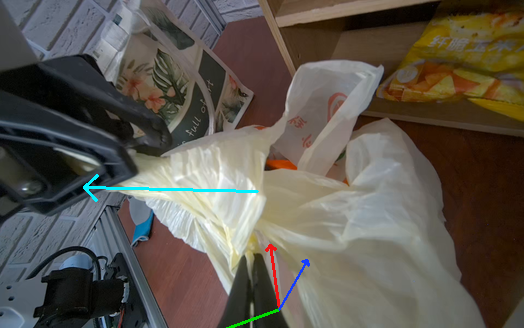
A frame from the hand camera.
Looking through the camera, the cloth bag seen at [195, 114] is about 32 cm away.
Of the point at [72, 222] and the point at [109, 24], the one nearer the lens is the point at [109, 24].
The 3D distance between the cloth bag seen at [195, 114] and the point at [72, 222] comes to 59 cm.
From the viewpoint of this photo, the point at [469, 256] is 18 cm away.
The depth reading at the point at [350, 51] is 31 cm.
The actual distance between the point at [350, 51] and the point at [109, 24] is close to 44 cm.
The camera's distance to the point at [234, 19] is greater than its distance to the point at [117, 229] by 10 cm.
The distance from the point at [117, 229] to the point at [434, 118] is 73 cm.
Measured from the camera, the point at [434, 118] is 22 cm away.
